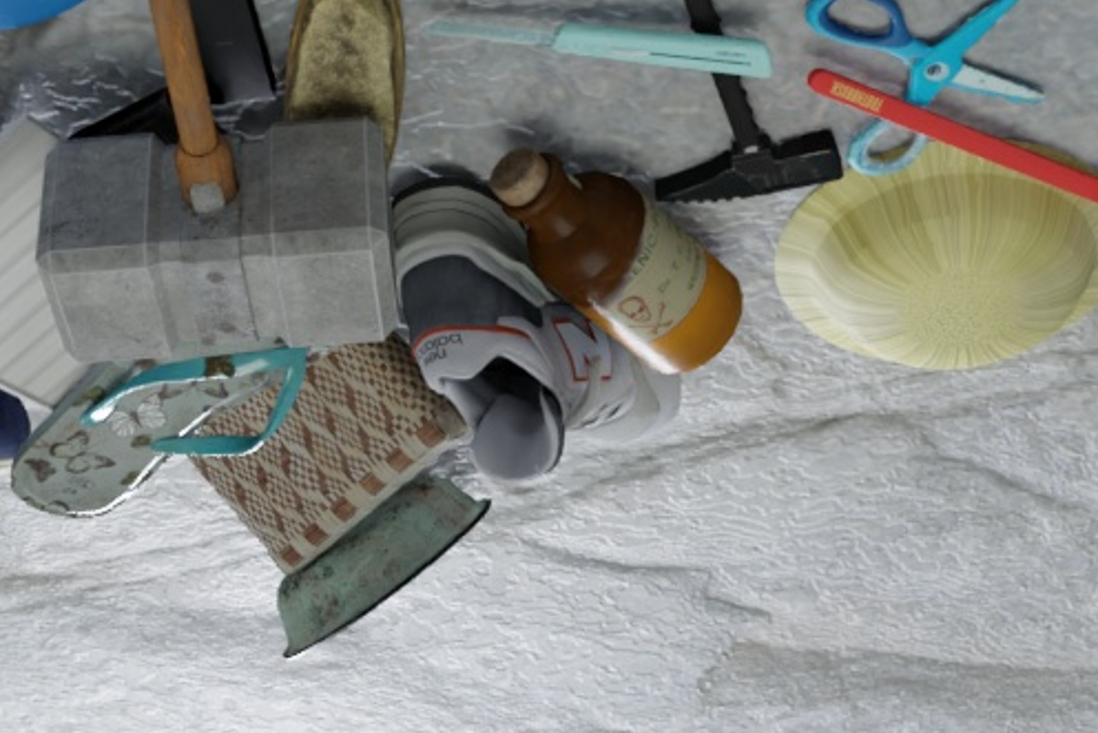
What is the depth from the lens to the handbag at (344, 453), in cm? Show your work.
Edges: (222, 500), (412, 356)
Physical span across the line of sight ≈ 13.6 cm
Span in pixels = sqrt((412 - 222)^2 + (500 - 356)^2) = 238 px
Focal length ≈ 2030 px
Distance = focal length * physical span / span in pixels = 2030 * 13.6 / 238 = 116.0 cm
